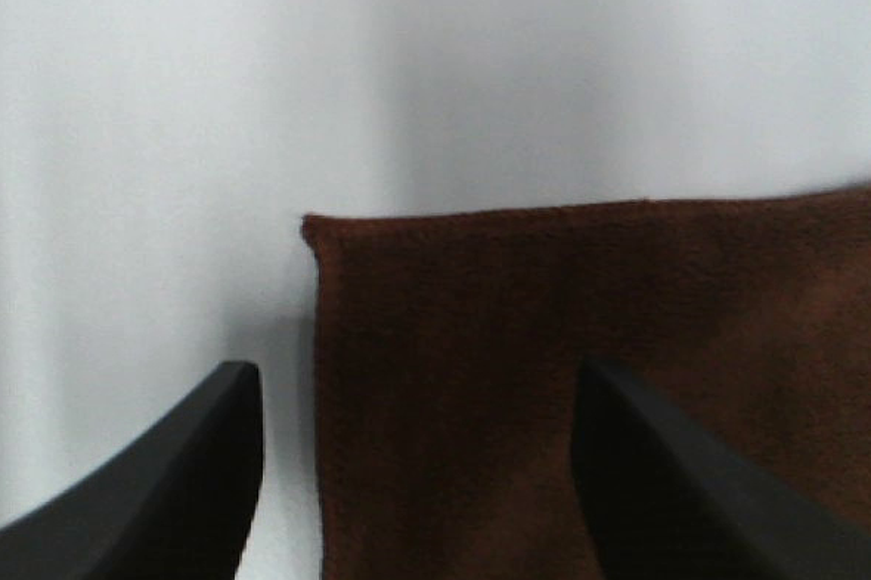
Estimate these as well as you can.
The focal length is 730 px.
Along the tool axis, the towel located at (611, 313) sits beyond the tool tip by 36 mm.
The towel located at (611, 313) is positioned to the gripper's right.
